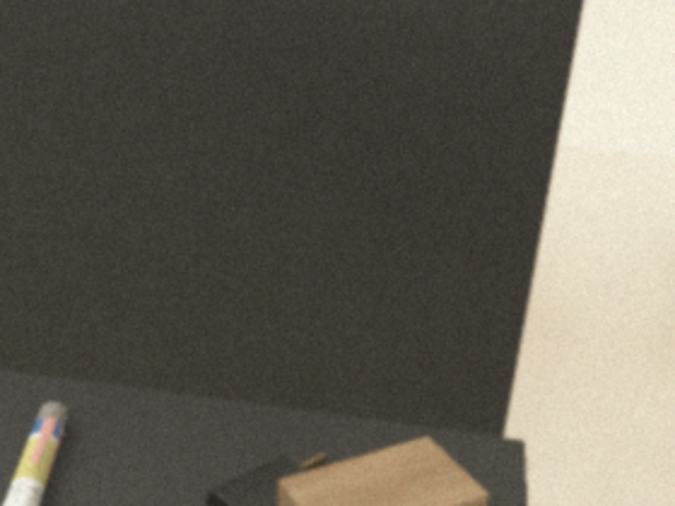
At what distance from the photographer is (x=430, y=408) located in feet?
1.83

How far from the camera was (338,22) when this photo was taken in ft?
1.58

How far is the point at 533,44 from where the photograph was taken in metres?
0.46

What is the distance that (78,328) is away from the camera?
58.9 cm

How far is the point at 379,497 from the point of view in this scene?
220 mm
